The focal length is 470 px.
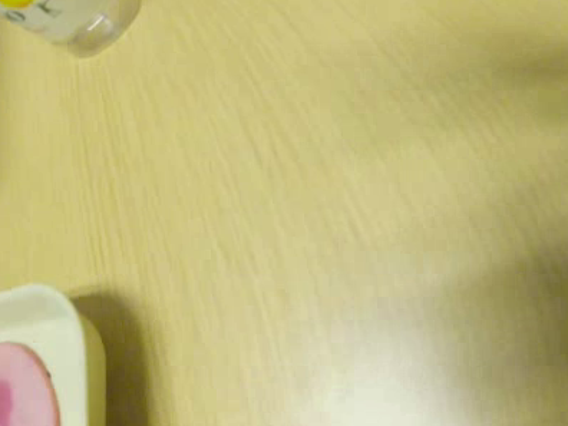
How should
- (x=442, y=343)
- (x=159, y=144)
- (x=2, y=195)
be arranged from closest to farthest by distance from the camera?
(x=442, y=343) < (x=159, y=144) < (x=2, y=195)

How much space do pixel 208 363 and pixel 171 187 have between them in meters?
0.078

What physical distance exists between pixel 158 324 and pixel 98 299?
3.4cm

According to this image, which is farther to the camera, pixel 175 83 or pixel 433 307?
pixel 175 83

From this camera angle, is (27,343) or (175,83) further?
(175,83)

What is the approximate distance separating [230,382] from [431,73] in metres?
0.134

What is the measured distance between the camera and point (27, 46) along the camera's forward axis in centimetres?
27.3

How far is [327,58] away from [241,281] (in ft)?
0.322

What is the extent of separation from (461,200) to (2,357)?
18.1 centimetres

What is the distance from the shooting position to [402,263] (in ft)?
0.432

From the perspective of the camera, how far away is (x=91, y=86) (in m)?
0.220

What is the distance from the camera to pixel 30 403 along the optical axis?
134mm

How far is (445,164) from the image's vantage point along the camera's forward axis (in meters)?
0.136

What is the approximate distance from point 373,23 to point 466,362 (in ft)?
0.429

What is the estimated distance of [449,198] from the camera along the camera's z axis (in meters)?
0.132

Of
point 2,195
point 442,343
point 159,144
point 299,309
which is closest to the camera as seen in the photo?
point 442,343

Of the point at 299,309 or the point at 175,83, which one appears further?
the point at 175,83

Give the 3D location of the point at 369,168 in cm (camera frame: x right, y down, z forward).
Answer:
(2.8, -1.6, 14.6)

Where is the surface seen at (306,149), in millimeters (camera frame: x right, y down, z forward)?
(9, -24, 157)

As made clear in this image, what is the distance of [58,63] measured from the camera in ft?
0.802

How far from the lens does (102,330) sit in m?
0.163

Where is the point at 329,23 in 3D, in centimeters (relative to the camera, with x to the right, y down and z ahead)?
(2.6, -8.4, 17.0)

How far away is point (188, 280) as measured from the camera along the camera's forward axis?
0.517 feet
